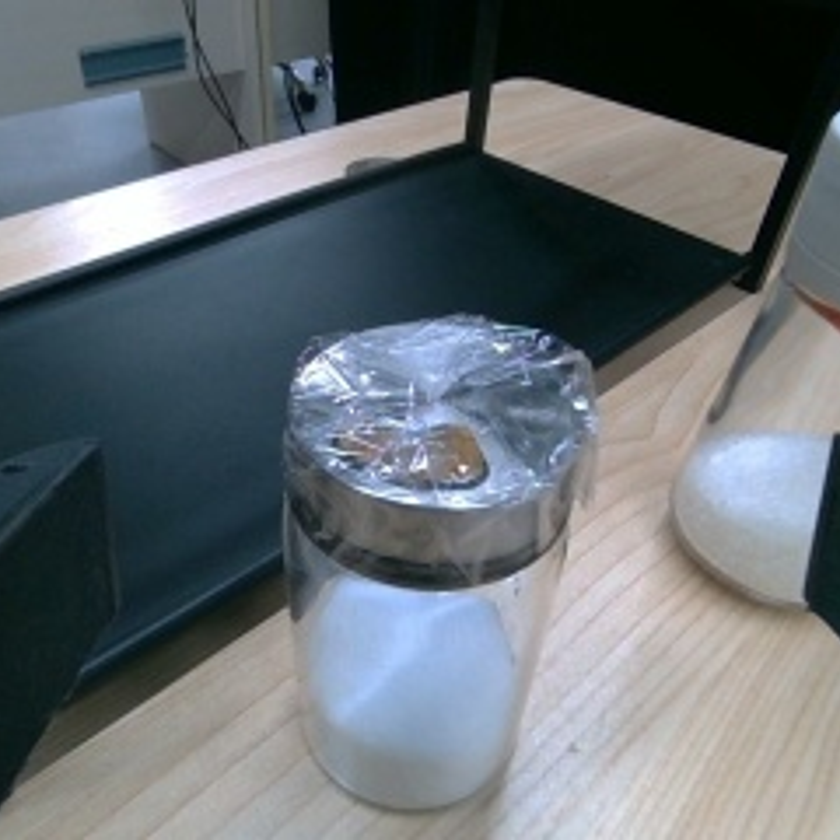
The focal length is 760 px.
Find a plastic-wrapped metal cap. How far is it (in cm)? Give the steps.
Position in the image: (442, 407)
Opposite edges: (288, 451), (593, 451)
Size in the image = 593 - 288 = 305 px
Physical size ≈ 5.4 cm
Depth = focal length * physical size / size in the image = 760 * 5.4 / 305 = 13.5 cm
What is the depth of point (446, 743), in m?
0.169
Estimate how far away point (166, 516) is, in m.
0.248
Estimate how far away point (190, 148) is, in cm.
207.6
